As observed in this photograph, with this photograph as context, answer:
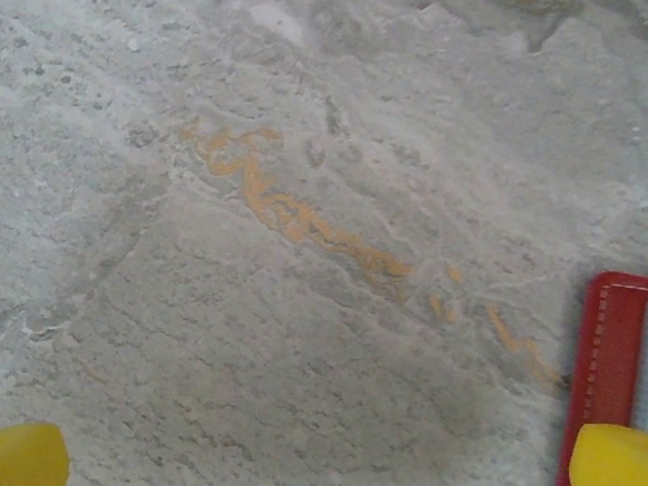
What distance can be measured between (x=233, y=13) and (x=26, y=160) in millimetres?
70

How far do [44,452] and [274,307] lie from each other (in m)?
0.062

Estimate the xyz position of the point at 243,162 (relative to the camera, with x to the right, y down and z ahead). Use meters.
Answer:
(-0.022, -0.021, 0.136)

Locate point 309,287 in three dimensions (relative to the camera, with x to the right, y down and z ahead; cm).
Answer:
(-0.4, 1.2, 13.2)

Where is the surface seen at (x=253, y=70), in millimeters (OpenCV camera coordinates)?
(-19, -46, 139)

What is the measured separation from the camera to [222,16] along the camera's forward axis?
14.0 centimetres

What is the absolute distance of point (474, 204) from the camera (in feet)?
0.435

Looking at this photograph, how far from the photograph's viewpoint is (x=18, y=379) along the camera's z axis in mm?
133

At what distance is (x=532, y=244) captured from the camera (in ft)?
0.430

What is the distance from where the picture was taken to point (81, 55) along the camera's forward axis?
0.141m

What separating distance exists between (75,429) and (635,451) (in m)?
0.128

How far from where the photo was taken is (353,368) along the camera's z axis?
0.426 feet

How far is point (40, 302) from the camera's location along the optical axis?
13.5cm

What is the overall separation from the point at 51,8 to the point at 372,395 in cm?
13.9

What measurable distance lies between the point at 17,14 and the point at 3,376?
0.101 meters

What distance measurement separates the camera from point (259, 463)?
0.422ft

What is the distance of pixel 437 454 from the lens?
12.7cm

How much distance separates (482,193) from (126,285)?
0.318ft
